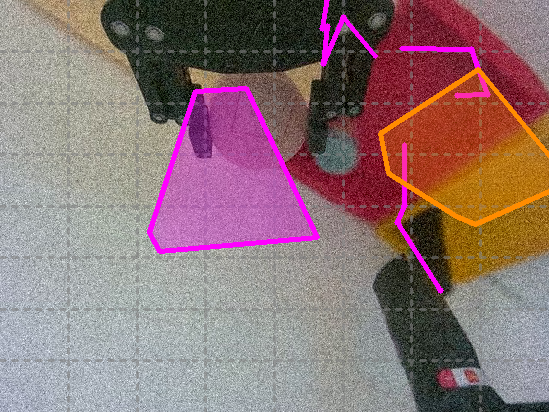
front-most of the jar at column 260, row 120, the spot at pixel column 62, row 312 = jar at column 260, row 120
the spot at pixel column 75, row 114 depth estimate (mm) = 314
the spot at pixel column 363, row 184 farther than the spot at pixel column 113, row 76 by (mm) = 119
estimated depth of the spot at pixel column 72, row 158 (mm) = 289
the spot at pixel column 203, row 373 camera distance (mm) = 266
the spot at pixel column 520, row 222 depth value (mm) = 444
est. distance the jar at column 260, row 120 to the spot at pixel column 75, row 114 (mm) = 237
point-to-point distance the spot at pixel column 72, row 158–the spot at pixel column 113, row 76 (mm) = 128
